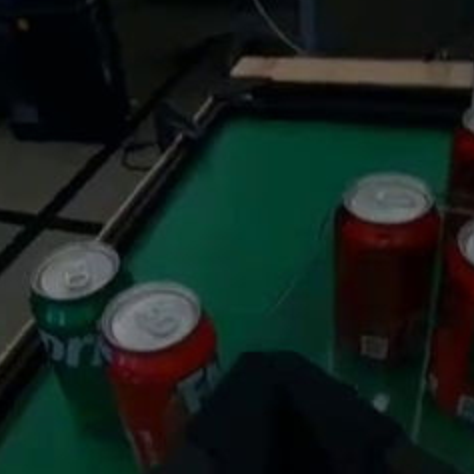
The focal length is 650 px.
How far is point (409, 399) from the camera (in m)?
0.436
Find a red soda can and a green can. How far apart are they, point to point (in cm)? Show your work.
Red soda can: pixel (387, 215), depth ~ 39.0 cm
Green can: pixel (81, 277), depth ~ 38.9 cm
Gap across the image ~ 18.8 cm
Depth gap = 39.0 - 38.9 = 0.1 cm
Distance = sqrt(gap across the image**2 + depth gap**2) = sqrt(18.8**2 + 0.1**2) = 18.8 cm
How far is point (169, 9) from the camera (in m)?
3.789
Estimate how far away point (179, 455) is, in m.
0.070
